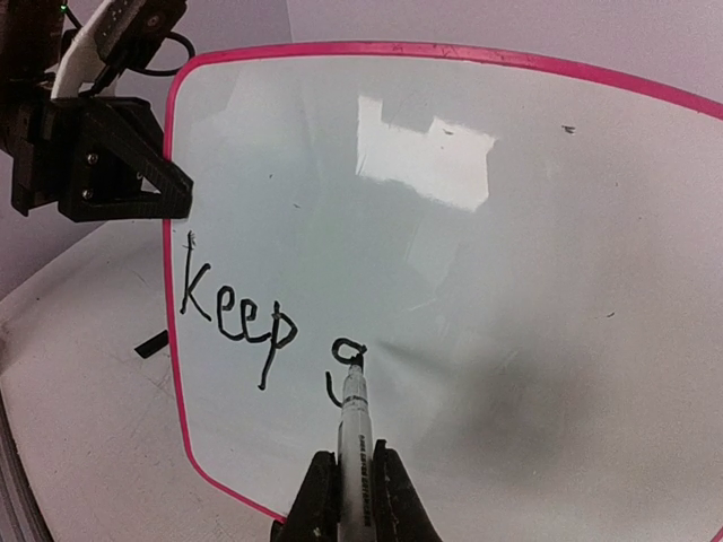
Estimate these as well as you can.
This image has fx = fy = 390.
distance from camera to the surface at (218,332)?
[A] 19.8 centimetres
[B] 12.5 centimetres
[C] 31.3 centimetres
A
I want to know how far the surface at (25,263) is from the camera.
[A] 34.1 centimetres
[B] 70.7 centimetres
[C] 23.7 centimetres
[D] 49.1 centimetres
D
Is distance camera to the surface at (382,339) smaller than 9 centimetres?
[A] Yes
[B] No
B
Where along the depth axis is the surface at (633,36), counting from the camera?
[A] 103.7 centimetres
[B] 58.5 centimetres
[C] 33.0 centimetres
C
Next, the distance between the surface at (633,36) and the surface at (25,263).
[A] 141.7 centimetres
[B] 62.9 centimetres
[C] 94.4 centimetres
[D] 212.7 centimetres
C
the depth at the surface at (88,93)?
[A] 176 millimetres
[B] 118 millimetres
A
